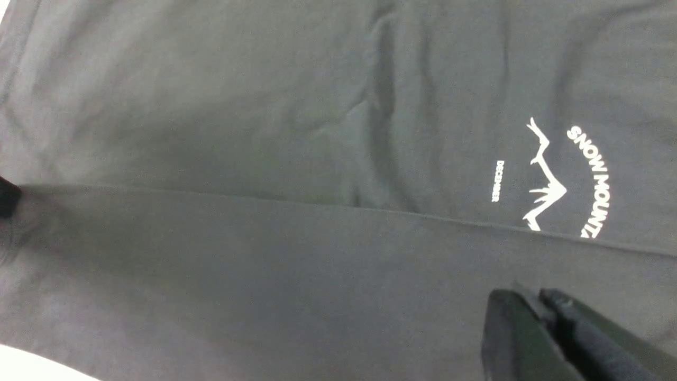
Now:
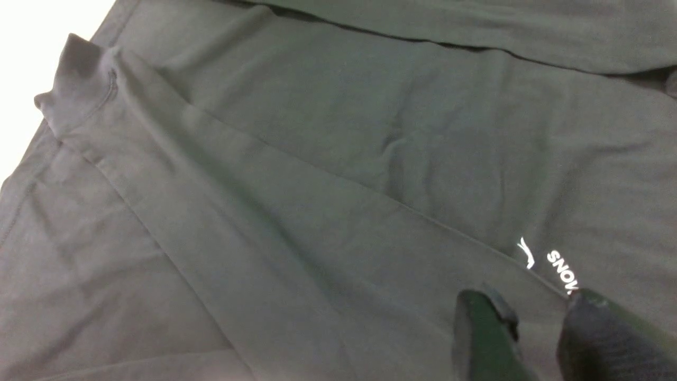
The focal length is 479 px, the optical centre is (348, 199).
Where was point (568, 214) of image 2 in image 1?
[583, 85]
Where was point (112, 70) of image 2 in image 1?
out of view
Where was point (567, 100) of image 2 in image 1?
out of view
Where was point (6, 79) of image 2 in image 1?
out of view
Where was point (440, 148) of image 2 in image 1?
[439, 25]
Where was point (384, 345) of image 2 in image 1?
[390, 241]
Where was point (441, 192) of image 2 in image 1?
[442, 74]
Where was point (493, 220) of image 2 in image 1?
[501, 101]
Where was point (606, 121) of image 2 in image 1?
out of view
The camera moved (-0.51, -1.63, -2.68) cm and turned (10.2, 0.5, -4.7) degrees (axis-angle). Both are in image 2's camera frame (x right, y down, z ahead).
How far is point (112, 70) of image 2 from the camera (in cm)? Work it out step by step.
In image 1: out of view, so can't triangulate
Depth ~ 46.2 cm
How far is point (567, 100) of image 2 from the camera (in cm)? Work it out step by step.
In image 1: out of view, so can't triangulate
Depth ~ 41.1 cm
